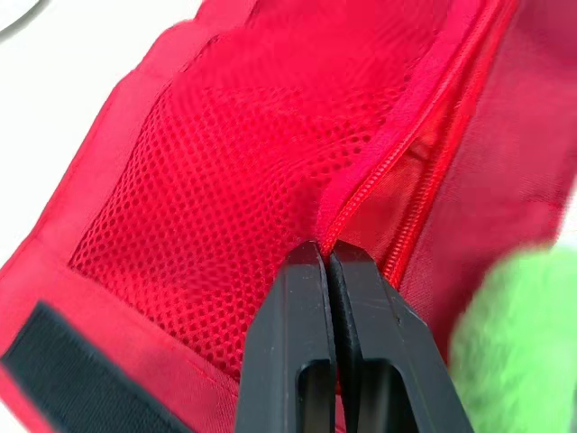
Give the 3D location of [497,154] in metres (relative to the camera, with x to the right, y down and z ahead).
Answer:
(0.072, -0.021, 0.122)

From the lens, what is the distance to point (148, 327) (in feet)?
0.38

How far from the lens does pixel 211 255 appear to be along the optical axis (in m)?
0.12

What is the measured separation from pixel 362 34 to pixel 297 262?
0.10 meters

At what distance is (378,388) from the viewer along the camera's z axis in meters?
0.06

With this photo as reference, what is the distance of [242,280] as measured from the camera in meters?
0.11

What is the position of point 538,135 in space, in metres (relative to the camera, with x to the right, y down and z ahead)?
(0.088, -0.029, 0.124)

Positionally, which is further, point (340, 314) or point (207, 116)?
point (207, 116)

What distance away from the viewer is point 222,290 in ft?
0.36

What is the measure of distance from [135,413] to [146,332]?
0.080 feet

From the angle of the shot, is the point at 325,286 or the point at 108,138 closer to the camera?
the point at 325,286

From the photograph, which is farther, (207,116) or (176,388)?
(207,116)

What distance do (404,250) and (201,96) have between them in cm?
9.8

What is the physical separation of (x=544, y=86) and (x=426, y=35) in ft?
0.16

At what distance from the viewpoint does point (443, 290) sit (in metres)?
0.11

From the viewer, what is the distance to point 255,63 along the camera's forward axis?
0.14m

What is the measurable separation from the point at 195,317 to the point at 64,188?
104mm

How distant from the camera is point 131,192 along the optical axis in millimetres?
136

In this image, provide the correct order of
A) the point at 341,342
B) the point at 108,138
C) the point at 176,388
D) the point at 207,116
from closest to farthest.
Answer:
the point at 341,342 < the point at 176,388 < the point at 207,116 < the point at 108,138

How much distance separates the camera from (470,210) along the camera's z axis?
0.382ft

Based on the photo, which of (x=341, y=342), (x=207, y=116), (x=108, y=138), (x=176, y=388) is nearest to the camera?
(x=341, y=342)

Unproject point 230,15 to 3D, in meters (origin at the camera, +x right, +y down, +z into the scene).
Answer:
(-0.030, -0.101, 0.176)

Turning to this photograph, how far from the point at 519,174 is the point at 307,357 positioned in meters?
0.11
